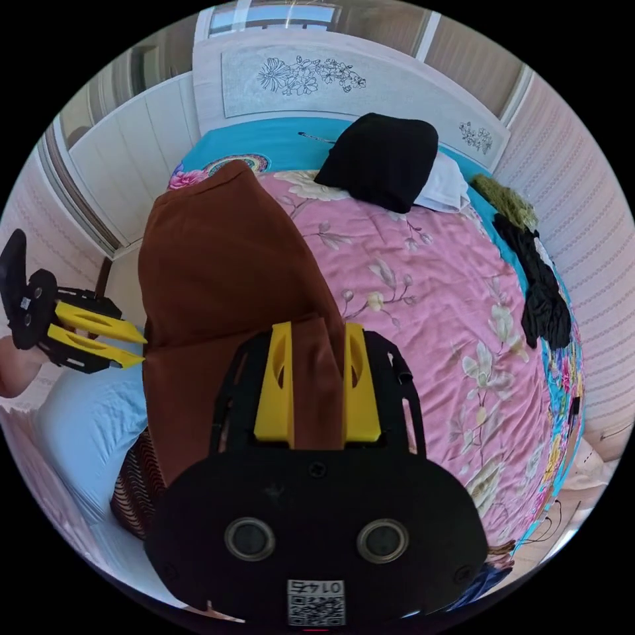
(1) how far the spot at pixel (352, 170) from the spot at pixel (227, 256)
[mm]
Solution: About 333 millimetres
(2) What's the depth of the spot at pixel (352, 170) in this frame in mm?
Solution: About 323 millimetres
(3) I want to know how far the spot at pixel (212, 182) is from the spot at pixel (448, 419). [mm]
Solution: About 602 millimetres
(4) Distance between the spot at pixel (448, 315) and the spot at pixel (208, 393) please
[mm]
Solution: About 403 millimetres
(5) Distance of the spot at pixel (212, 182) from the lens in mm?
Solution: About 253 millimetres
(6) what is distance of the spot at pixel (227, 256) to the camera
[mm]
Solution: About 224 millimetres
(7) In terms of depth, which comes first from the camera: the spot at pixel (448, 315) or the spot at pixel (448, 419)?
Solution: The spot at pixel (448, 419)
